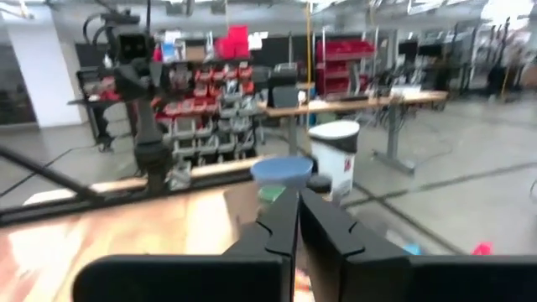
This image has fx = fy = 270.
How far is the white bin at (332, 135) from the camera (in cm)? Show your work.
Physical size ≈ 35.0 cm
Edges: (312, 155), (353, 159)
Size in pixels = sqrt((353 - 312)^2 + (159 - 155)^2) = 41 px
Depth = focal length * physical size / size in pixels = 270 * 35.0 / 41 = 230.5 cm
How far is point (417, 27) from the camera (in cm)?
514.0
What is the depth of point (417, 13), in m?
5.076
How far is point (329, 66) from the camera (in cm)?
501.9
